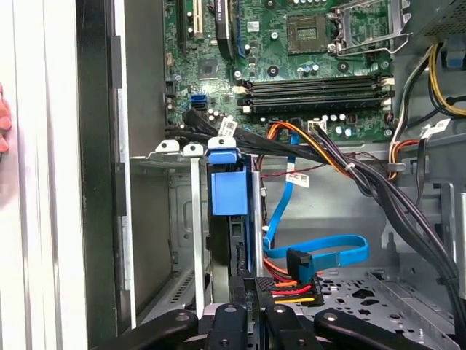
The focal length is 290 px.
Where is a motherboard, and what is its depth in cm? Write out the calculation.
Position in the image: (255, 62)
Edge pixels: (166, 71), (391, 71)
Span in the image = 391 - 166 = 225 px
Physical span ≈ 24.5 cm
Depth = focal length × physical span / span in the image = 290 × 24.5 / 225 = 31.6 cm
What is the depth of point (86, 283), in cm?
16.8
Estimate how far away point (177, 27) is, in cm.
31.6
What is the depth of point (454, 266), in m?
0.19
